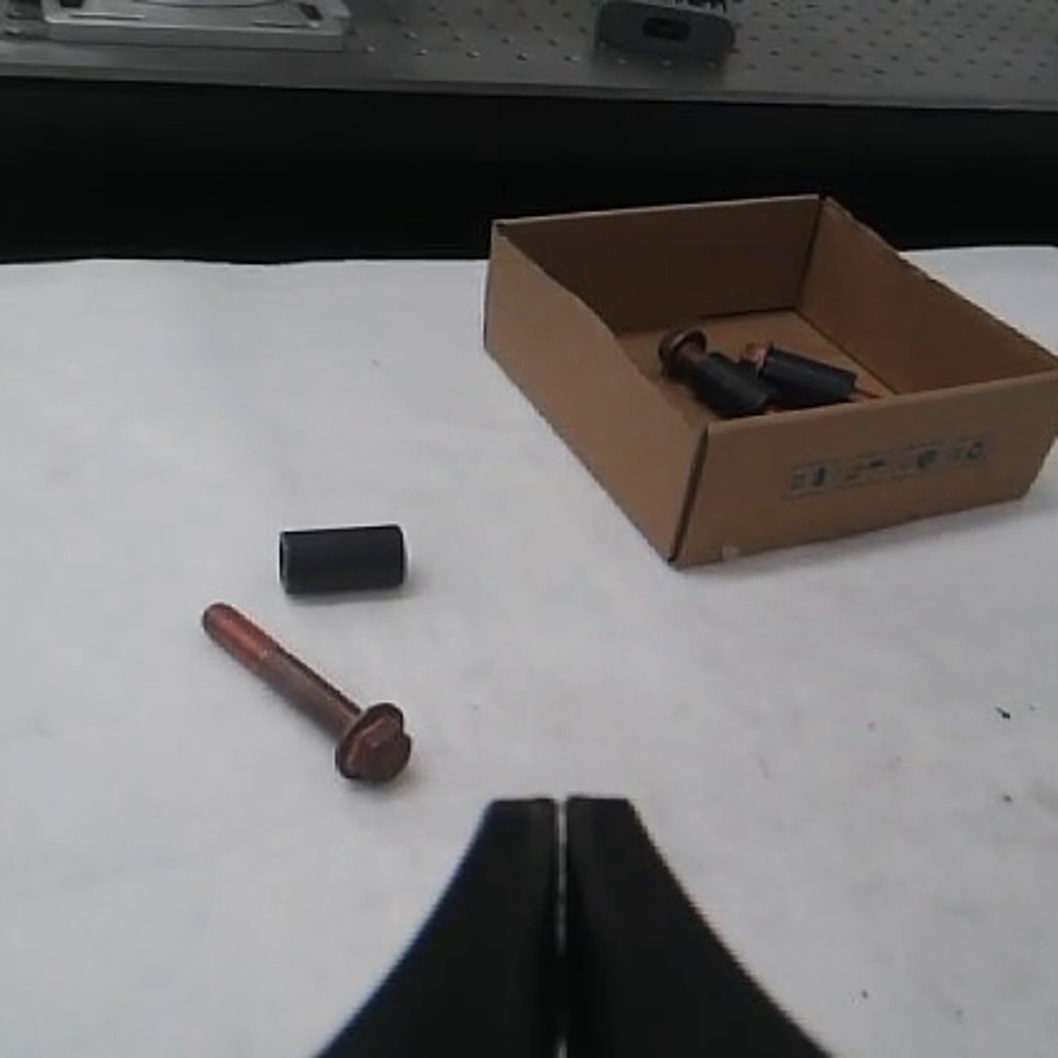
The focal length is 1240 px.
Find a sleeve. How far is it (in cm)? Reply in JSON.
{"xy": [341, 557], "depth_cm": 34.0}
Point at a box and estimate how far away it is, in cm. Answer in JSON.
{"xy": [887, 464], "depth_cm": 39.3}
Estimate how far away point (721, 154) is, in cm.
59.8
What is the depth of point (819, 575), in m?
0.385
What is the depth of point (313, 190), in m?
0.546
